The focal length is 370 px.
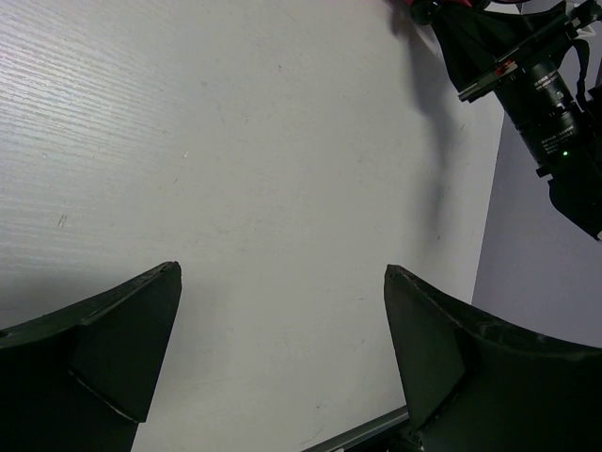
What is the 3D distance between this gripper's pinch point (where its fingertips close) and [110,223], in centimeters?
12.3

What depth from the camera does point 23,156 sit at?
0.182m

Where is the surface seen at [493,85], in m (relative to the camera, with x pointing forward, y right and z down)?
(0.377, 0.206, -0.149)

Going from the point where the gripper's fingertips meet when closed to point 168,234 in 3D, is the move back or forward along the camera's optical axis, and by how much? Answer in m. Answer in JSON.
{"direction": "forward", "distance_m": 0.092}

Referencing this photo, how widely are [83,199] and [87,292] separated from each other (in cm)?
5.4

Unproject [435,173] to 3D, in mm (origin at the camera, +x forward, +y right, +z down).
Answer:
(491, 189, -75)

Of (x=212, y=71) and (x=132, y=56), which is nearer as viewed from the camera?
(x=132, y=56)

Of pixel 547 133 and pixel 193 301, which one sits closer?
pixel 193 301

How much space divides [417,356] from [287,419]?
0.925 ft

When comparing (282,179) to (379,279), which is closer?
(282,179)

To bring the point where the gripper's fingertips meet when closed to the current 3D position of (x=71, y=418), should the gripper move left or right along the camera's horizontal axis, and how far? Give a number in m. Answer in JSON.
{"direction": "left", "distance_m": 0.043}

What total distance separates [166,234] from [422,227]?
351 millimetres

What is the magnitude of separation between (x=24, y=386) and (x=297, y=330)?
28.7 centimetres

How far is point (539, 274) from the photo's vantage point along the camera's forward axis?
0.630m

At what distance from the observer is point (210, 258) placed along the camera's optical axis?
265 millimetres

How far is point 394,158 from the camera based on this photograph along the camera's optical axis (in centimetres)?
41.5

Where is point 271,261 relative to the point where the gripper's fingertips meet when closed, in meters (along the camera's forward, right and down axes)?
(0.157, -0.013, 0.009)

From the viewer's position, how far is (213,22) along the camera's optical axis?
0.243 metres

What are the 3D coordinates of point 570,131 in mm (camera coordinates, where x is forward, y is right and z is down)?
(368, 279, -99)

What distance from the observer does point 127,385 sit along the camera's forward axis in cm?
10.4

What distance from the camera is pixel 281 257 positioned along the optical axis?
0.315 meters

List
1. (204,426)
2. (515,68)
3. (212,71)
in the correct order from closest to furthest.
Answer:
(212,71) → (204,426) → (515,68)

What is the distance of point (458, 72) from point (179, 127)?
0.314 meters

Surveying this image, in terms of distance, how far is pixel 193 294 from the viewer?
0.260 meters

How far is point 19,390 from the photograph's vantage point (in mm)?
64

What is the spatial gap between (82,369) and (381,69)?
38.0 centimetres

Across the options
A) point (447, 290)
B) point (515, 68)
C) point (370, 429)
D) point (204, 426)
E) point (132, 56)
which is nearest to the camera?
point (132, 56)
